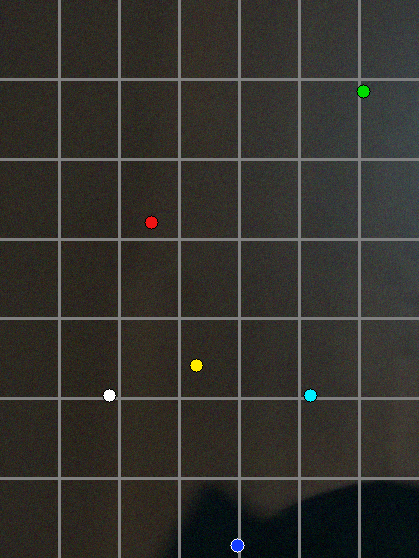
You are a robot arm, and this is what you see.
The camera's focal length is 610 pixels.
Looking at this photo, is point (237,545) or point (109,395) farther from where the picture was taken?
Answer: point (109,395)
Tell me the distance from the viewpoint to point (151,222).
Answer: 52.4 cm
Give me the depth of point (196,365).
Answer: 48.7 cm
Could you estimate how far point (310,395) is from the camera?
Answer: 43.1 cm
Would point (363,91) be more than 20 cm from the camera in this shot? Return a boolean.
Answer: true
